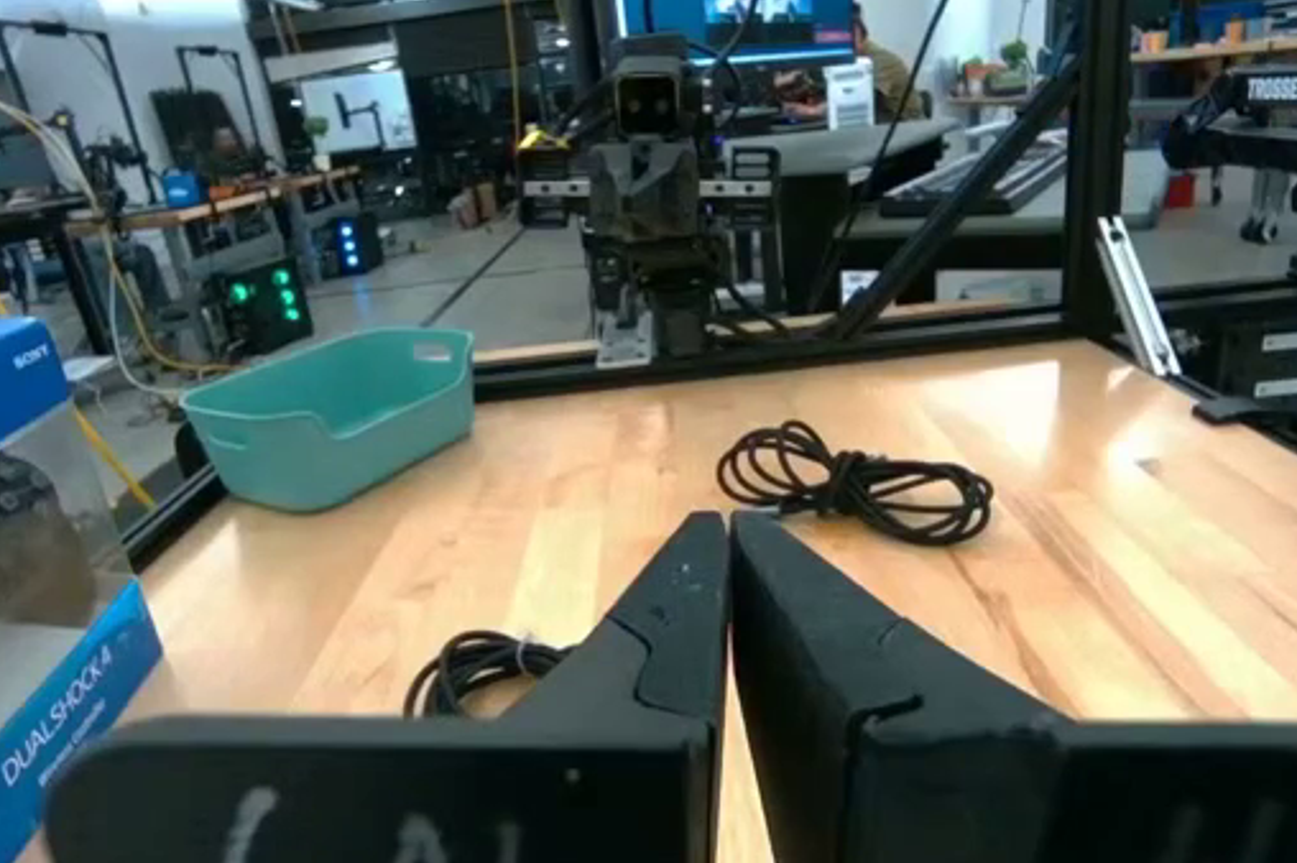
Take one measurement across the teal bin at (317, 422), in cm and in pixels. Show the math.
True span ≈ 20.7 cm
Edge pixels: (215, 464), (470, 373)
Span in pixels = √((470 − 215)² + (464 − 373)²) = 271 px
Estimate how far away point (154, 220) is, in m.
3.94
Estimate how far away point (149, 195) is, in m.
4.27
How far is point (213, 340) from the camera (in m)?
4.44
